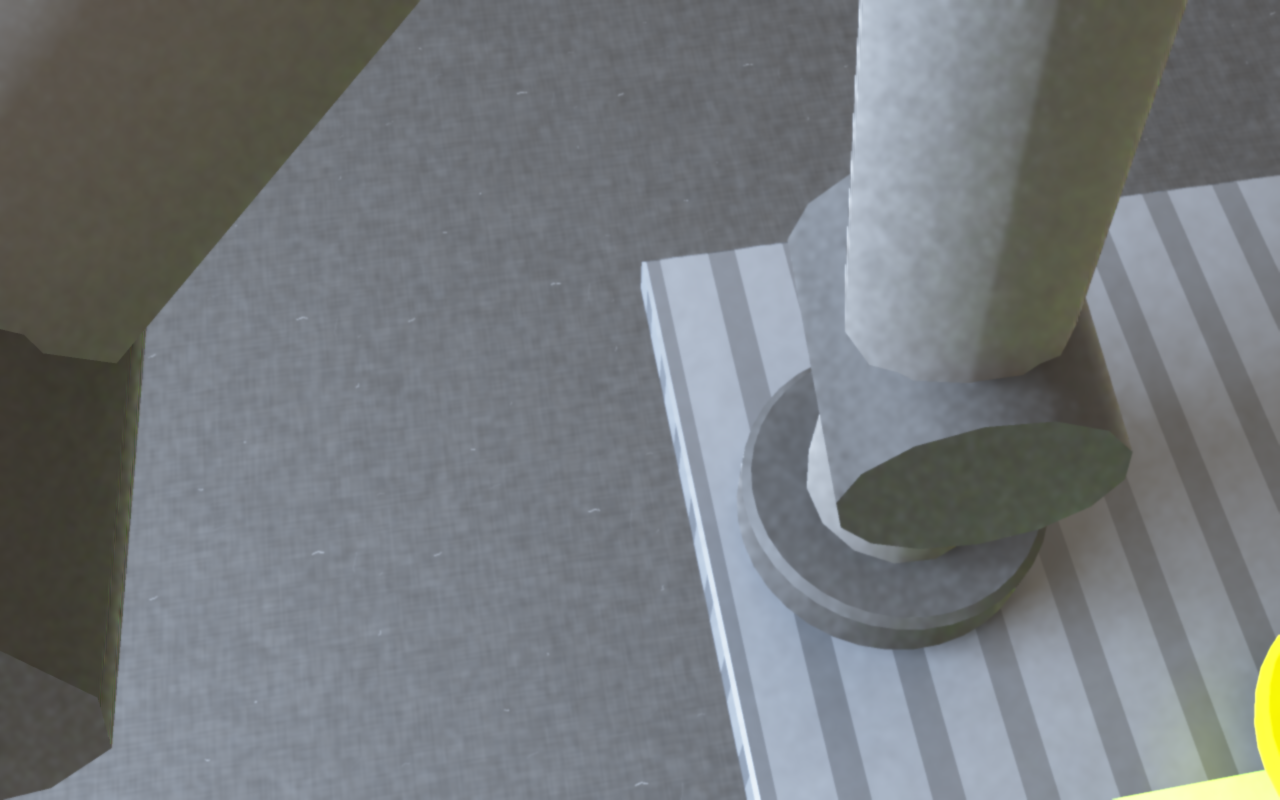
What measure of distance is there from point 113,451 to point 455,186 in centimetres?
150.8

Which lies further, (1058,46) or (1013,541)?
(1013,541)

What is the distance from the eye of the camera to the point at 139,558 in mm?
1429

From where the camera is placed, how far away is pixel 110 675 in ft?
0.616

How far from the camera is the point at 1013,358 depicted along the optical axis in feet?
1.451

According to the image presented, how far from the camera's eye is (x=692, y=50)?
5.822 feet

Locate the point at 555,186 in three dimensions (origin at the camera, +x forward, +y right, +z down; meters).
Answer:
(1.667, -0.103, -0.259)

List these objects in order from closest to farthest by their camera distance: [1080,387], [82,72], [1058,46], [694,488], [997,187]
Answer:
[82,72], [1058,46], [997,187], [1080,387], [694,488]

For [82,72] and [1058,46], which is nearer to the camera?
[82,72]

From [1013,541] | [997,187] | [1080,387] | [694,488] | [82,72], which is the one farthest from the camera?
[694,488]

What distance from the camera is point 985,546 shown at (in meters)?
0.598

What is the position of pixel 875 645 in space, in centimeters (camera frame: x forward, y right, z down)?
(60.5, 10.4, 10.8)

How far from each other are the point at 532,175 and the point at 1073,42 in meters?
1.395

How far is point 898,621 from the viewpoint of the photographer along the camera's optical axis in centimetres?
58.3

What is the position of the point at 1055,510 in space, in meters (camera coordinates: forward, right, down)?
(0.513, 0.155, 0.041)

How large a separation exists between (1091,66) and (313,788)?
1.174 metres

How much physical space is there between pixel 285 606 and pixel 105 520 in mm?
1273

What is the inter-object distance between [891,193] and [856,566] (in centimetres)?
24.5

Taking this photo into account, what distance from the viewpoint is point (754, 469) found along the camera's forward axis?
61.4 centimetres

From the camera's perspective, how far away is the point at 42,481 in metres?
0.170

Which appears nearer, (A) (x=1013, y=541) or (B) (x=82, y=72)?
(B) (x=82, y=72)

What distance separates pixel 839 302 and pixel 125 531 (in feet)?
1.090

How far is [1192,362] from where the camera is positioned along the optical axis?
685 millimetres
